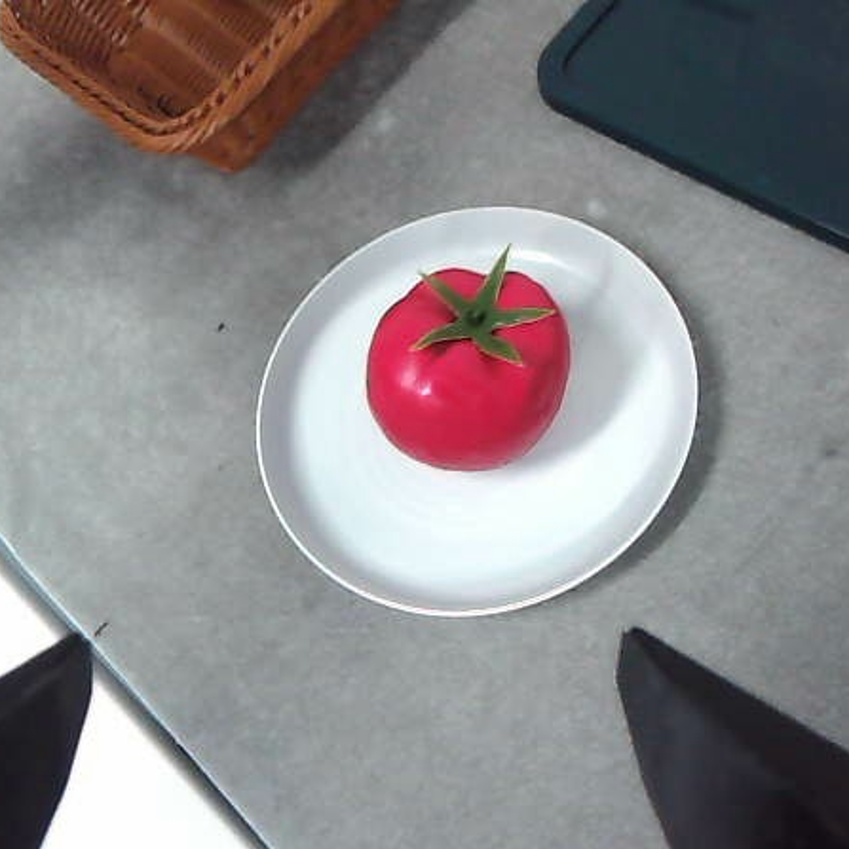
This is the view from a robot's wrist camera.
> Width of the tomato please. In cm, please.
8.3 cm
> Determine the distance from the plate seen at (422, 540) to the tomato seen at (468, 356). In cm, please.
8.7 cm
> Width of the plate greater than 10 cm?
yep
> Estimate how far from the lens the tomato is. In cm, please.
31.2 cm
